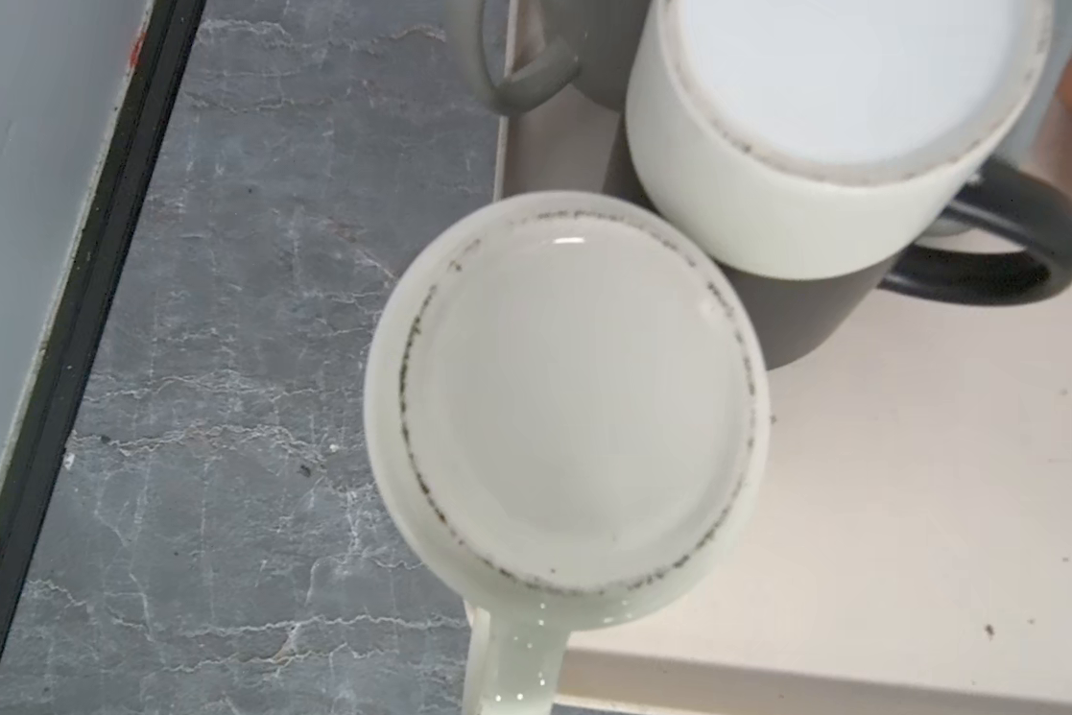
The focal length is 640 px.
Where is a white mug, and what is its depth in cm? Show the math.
Pixel: (564, 409)
Edge pixels: (495, 202), (638, 619)
Span in the image = sqrt((638 - 495)^2 + (619 - 202)^2) = 441 px
Real span ≈ 8.0 cm
Distance = focal length * real span / span in the image = 640 * 8.0 / 441 = 11.6 cm
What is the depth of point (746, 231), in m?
0.128
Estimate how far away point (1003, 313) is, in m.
0.202
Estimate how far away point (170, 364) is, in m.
0.233
